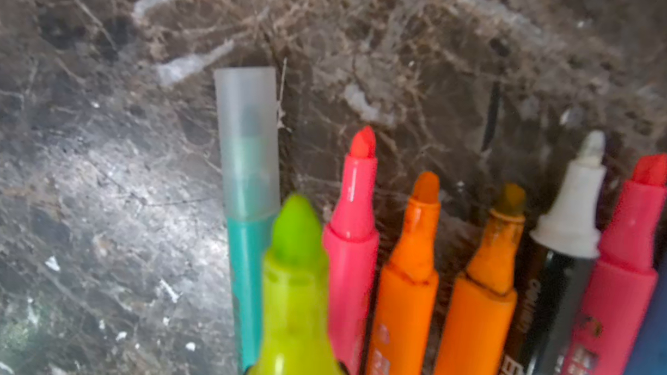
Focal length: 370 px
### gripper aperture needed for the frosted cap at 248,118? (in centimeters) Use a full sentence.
The breadth of the frosted cap at 248,118 is about 1.4 centimeters.

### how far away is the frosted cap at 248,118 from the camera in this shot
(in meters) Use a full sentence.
From the viewpoint of this photo, the frosted cap at 248,118 is 0.090 meters away.

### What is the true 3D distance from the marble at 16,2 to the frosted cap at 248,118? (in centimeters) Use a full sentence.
Taking depth into account, the marble at 16,2 and the frosted cap at 248,118 are 7.3 centimeters apart.

